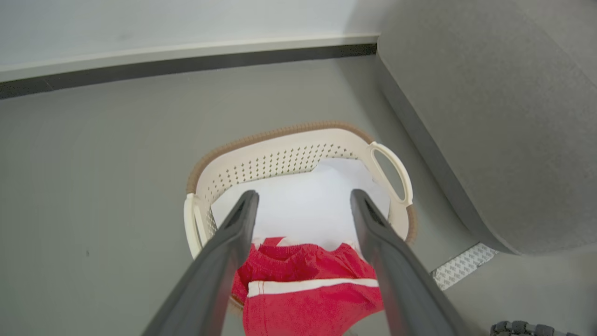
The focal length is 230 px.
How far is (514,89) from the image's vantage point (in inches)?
12.66

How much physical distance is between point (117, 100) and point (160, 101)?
0.297 feet

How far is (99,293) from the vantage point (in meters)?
0.34

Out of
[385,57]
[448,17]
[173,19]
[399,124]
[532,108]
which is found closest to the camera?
[532,108]

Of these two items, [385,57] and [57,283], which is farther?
[385,57]

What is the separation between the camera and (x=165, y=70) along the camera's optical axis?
53.2cm

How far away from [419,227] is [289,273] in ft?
1.12

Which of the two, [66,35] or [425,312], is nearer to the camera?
[425,312]

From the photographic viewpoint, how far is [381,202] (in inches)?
14.91

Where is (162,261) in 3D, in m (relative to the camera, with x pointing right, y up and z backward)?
(-0.232, -0.142, -0.379)

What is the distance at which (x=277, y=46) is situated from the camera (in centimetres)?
57.9

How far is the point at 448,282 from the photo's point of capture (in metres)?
0.46

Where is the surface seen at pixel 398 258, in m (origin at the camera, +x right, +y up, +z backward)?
(0.032, -0.025, -0.072)

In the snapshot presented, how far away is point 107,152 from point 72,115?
0.12 m

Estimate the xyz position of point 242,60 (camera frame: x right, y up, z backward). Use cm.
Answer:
(-14.7, 30.6, -58.5)

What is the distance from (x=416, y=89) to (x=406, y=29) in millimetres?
126

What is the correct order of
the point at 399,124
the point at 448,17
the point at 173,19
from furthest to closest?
the point at 399,124
the point at 173,19
the point at 448,17

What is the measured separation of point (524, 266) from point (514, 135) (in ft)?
1.24

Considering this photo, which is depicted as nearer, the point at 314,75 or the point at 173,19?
the point at 173,19

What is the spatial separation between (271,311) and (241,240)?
7.63 inches

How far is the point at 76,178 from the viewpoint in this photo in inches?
16.01

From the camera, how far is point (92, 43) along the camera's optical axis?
428 mm

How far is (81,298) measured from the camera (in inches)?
13.19
